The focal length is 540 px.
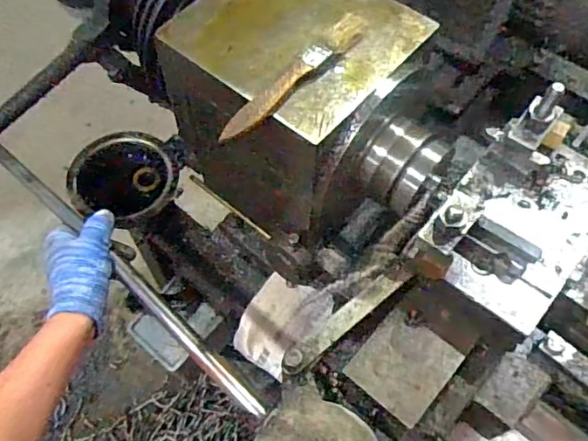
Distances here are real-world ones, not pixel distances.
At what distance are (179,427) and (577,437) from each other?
931 millimetres

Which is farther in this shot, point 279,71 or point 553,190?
point 553,190

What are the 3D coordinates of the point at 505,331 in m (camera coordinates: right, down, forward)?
(0.176, 0.093, 0.466)

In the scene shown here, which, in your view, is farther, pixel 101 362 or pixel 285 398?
pixel 101 362

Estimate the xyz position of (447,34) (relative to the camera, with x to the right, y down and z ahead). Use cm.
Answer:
(17.3, -21.0, 63.1)

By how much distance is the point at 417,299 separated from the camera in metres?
0.47

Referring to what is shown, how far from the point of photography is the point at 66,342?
1.471ft

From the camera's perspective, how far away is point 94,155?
2.200 ft

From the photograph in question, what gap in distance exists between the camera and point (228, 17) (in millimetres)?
455

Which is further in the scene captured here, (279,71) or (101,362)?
(101,362)

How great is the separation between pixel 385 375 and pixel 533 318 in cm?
12.1

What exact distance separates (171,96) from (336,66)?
17.1cm

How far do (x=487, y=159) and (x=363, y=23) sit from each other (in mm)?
166

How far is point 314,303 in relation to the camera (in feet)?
2.00

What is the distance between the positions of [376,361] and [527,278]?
137mm

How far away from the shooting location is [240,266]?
2.221 feet

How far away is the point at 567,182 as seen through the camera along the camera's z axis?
19.12 inches

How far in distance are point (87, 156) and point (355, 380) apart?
1.425 ft

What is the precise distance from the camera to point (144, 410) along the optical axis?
49.11 inches

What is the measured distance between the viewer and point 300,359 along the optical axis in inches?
16.88

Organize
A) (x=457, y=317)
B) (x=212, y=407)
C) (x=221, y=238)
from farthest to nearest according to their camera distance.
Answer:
(x=212, y=407) > (x=221, y=238) > (x=457, y=317)

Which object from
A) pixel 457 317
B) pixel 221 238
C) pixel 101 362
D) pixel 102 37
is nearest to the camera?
pixel 457 317

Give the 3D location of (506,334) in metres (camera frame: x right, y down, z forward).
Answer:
(0.177, 0.096, 0.468)
